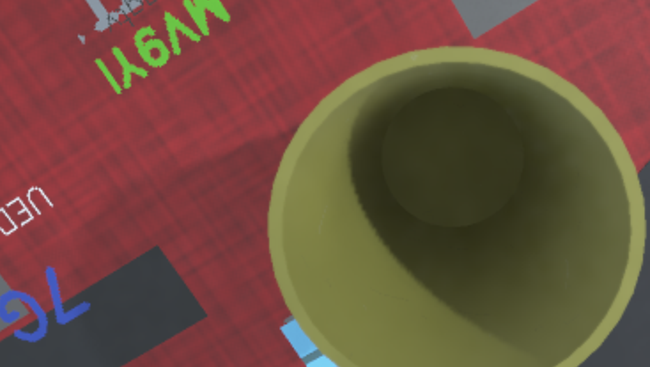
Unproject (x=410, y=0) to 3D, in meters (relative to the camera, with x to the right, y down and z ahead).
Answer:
(0.029, -0.062, 0.215)

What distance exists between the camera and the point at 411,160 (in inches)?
8.79

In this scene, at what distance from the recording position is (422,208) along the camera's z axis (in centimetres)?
22.6

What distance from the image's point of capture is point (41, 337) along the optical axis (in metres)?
0.272

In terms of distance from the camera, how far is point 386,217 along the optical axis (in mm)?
212

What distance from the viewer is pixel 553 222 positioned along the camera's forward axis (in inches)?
6.91

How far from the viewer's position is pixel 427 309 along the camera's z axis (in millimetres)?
174

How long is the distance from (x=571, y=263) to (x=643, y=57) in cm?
9.2

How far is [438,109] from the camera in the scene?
0.217 meters

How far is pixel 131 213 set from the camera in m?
0.252

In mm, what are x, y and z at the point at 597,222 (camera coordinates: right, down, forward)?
(65, 9, 145)
